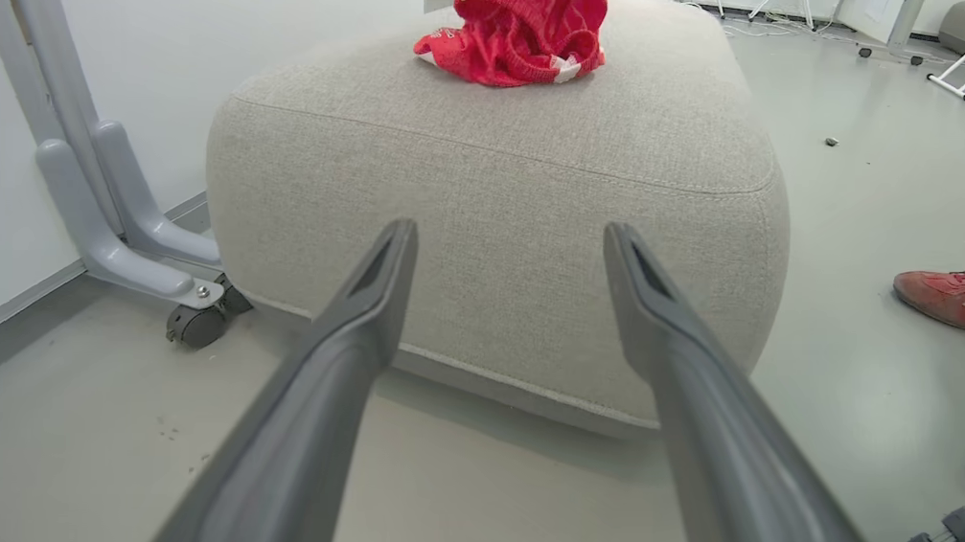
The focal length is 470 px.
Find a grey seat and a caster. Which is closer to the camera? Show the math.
Grey seat: pixel (504, 168), depth ≈ 36.4 cm
Caster: pixel (196, 326), depth ≈ 56.2 cm
Compare the depths: 36.4 < 56.2
Answer: grey seat
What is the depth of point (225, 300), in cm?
59.1
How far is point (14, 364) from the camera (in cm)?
52.7
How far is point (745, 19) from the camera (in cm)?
346.8
